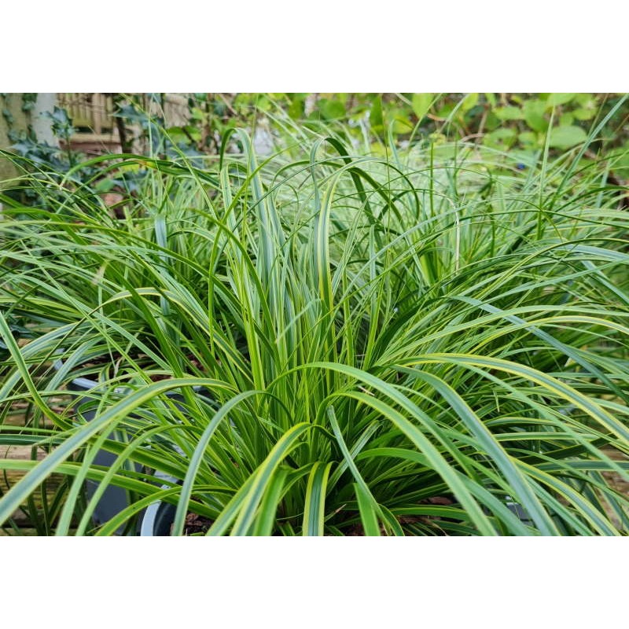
### How far does the camera sit from the black plastic pot seen at (106, 459)? (in mm)
650 millimeters

### To pick up the black plastic pot seen at (106, 459), how wide is it across? (in mm)
160 millimeters

